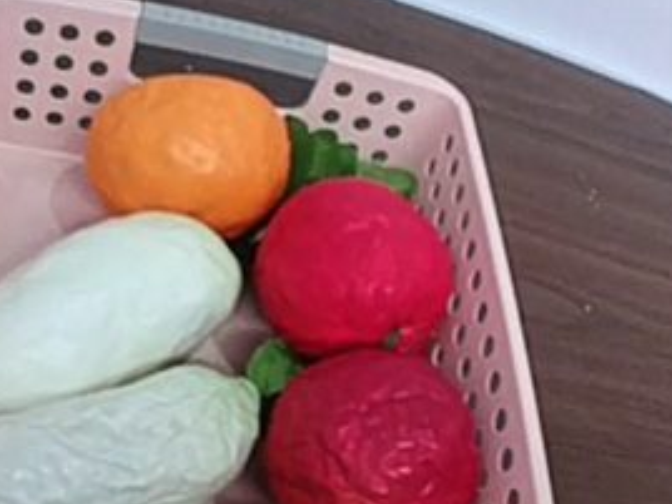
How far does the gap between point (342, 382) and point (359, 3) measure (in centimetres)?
34.8

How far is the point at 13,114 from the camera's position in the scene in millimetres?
350

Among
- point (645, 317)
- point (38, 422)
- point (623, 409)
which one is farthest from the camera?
point (645, 317)

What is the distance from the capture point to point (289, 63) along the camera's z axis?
349 mm

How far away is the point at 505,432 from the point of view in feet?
0.901

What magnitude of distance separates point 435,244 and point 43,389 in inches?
5.94

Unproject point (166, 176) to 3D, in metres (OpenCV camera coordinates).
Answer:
(-0.063, -0.029, 0.311)

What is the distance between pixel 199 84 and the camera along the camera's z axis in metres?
0.321

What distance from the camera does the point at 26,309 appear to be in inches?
10.30

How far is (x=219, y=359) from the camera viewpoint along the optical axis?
1.087 ft

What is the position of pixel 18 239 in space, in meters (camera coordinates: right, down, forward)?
(-0.130, -0.008, 0.332)

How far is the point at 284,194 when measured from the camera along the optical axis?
0.355m

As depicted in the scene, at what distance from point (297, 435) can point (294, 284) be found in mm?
61

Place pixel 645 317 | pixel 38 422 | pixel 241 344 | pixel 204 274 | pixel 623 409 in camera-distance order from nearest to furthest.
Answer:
pixel 38 422
pixel 204 274
pixel 241 344
pixel 623 409
pixel 645 317

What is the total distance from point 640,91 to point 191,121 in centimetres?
43.7

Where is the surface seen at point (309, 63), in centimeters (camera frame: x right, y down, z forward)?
(-1.0, -7.9, 35.0)

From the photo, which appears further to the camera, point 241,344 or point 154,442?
point 241,344

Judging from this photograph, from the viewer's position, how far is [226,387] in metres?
0.274

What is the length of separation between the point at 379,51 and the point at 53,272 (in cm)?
30.6

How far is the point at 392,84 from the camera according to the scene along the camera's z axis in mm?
360

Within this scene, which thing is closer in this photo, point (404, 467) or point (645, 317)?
point (404, 467)

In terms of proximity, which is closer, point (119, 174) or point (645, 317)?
point (119, 174)

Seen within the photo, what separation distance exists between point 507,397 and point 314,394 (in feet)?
0.217
